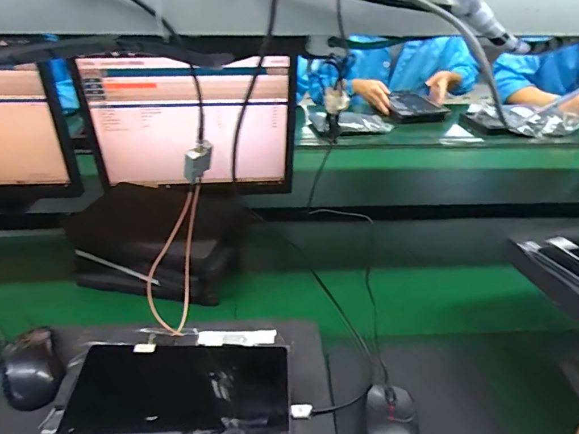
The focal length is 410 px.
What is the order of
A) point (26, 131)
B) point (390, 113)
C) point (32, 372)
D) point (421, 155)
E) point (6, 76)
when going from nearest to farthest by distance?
point (32, 372), point (6, 76), point (26, 131), point (421, 155), point (390, 113)

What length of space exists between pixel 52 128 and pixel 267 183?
0.397m

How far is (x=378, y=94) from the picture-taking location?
126.2cm

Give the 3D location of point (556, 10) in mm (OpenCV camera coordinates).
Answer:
(231, -179, 362)

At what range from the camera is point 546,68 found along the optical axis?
138.5 centimetres

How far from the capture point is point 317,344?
54.4 centimetres

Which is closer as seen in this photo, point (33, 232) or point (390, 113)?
point (33, 232)

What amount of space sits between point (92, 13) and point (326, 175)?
790 millimetres

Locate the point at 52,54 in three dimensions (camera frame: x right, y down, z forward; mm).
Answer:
(-231, -158, 385)

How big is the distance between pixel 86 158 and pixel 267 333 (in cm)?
75.4

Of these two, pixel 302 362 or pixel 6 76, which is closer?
pixel 302 362

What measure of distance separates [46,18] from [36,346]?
0.383m

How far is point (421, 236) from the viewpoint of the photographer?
86.8cm

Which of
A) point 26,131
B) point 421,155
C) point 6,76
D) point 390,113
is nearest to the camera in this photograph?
point 6,76

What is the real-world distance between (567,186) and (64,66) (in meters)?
1.469

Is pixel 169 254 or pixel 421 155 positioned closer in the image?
pixel 169 254

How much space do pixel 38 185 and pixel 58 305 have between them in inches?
10.43

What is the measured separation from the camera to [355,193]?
1091 mm

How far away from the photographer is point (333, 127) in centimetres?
114.4

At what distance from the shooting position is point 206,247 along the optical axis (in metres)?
0.574

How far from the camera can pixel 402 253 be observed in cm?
87.0

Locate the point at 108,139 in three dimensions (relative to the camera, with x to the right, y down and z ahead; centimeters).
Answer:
(-31.4, -13.5, 69.0)

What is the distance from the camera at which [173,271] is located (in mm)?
581
